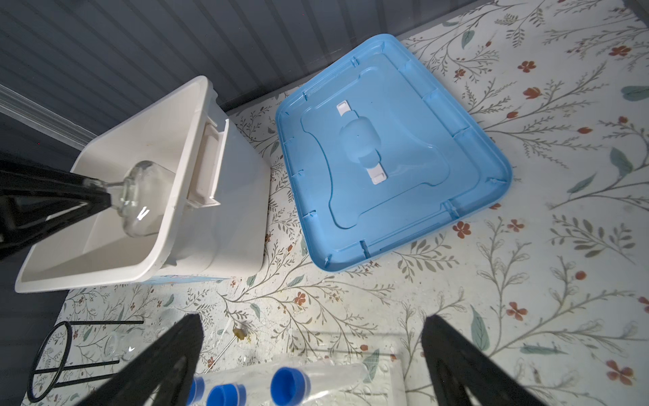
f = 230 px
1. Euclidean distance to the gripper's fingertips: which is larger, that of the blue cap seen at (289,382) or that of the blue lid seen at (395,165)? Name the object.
the blue lid
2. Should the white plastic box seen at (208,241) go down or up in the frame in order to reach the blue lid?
up
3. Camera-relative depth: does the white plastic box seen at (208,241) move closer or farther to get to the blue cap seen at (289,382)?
closer
